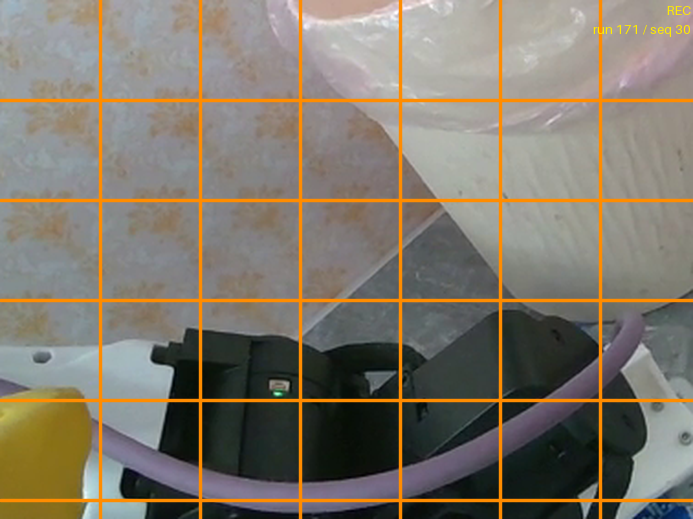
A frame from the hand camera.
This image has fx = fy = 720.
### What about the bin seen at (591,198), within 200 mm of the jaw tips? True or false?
false

